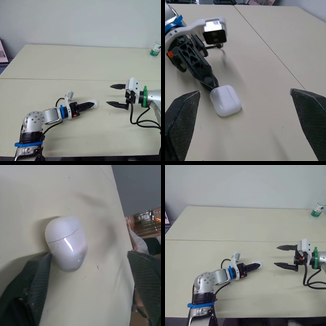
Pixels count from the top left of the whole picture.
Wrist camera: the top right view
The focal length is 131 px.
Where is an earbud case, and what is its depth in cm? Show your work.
Location: (225, 100)
Endpoints: (220, 86), (231, 114)
Span in the image = √((231 − 220)² + (114 − 86)²) = 30 px
Actual span ≈ 5.4 cm
Depth = focal length × actual span ÷ span in the image = 131 × 5.4 ÷ 30 = 23.6 cm
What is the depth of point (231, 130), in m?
0.20
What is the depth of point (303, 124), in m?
0.08
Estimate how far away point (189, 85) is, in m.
0.25
